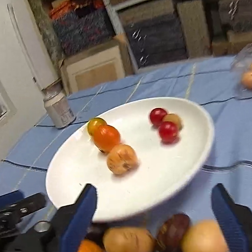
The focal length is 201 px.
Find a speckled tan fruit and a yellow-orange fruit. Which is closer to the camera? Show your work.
Speckled tan fruit: at (121, 158), depth ≈ 26.1 cm
Yellow-orange fruit: at (95, 125), depth ≈ 31.2 cm
Compare the depths: 26.1 < 31.2
Closer: speckled tan fruit
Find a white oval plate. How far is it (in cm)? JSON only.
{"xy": [78, 170], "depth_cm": 31.0}
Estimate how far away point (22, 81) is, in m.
1.246
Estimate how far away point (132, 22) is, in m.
1.223
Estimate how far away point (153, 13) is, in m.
1.145
